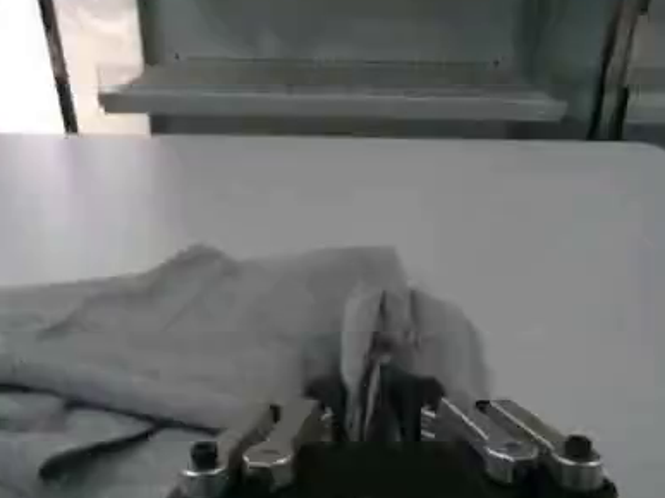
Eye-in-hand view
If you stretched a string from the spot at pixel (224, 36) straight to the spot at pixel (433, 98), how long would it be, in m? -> 0.61 m.
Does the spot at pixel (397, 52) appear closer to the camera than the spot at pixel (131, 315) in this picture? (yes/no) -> No.
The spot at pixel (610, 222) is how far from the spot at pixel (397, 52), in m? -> 1.12 m.
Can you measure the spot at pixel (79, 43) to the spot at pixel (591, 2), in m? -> 1.36 m.
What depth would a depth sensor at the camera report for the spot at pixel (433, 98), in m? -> 1.10 m.
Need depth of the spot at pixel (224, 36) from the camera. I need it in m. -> 1.43 m.
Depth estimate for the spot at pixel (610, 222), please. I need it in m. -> 0.41 m.
